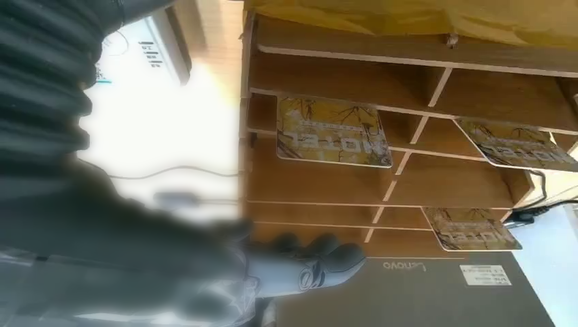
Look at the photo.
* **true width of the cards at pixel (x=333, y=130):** 2 in
